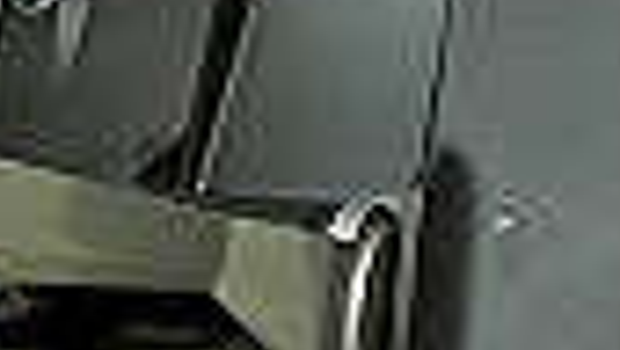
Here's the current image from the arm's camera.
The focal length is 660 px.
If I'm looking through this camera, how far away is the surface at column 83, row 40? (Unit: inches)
23 in.
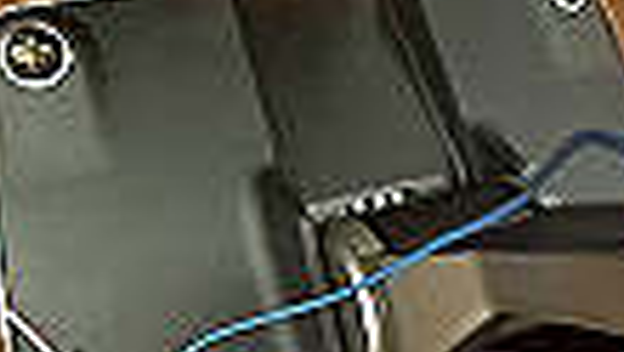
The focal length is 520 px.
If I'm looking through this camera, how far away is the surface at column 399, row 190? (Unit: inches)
19 in.
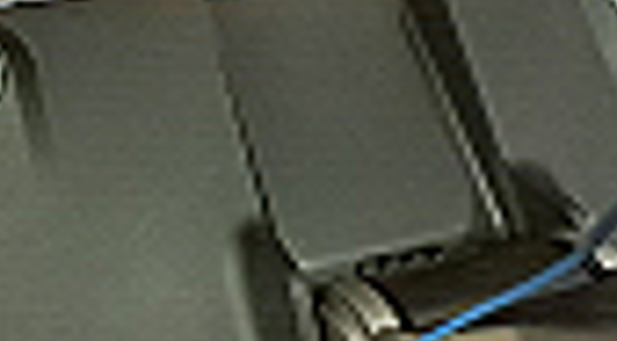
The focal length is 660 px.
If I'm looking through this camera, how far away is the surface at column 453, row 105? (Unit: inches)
21 in.
